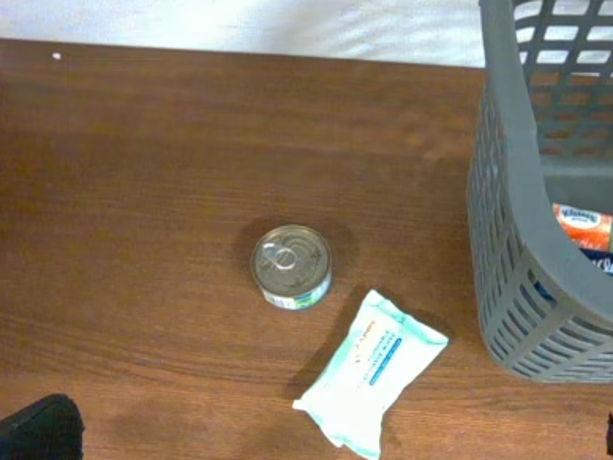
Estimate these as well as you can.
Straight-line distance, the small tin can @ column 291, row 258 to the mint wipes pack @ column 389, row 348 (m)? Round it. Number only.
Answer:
0.12
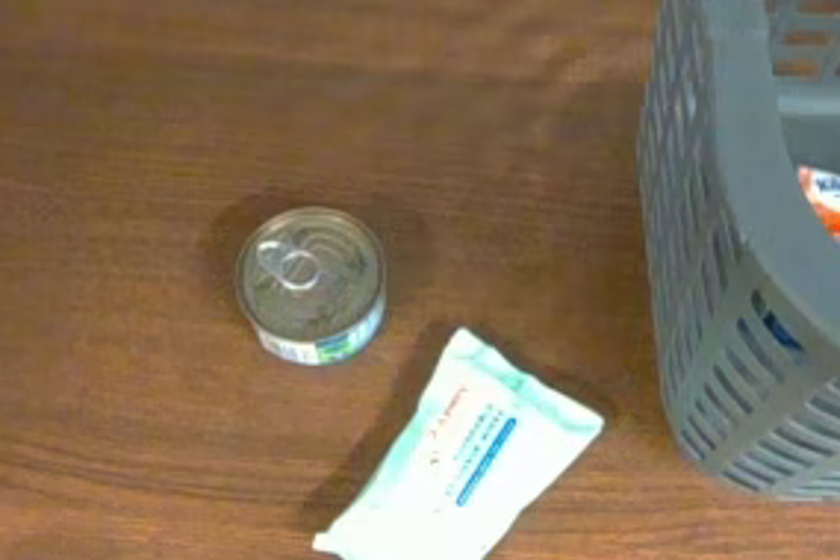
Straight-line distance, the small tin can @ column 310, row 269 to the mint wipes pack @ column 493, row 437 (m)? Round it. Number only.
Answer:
0.12
